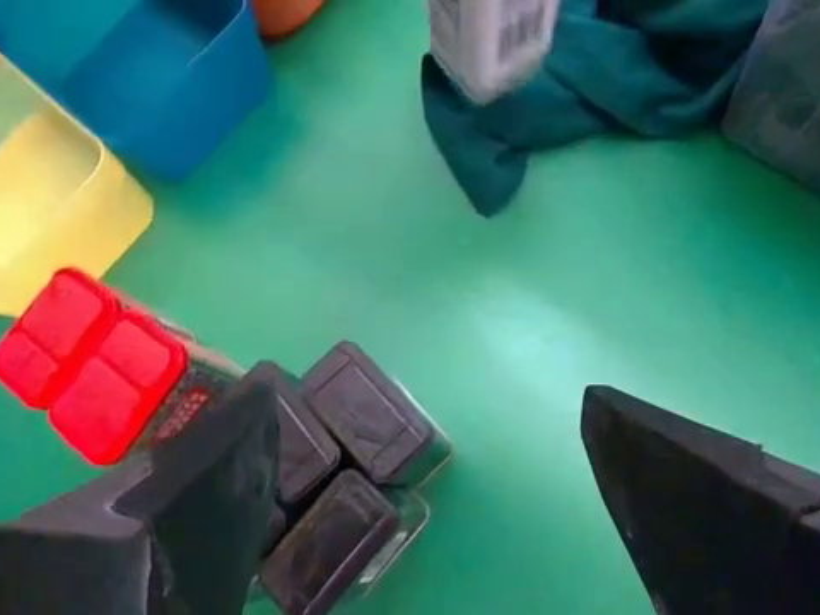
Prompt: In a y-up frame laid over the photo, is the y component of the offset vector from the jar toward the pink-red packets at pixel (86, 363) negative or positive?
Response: negative

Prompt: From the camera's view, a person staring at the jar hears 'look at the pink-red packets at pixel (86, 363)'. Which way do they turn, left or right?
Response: left

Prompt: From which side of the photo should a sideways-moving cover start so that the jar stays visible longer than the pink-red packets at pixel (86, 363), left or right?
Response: left

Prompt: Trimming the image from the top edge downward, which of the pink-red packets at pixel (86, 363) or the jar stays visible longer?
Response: the pink-red packets

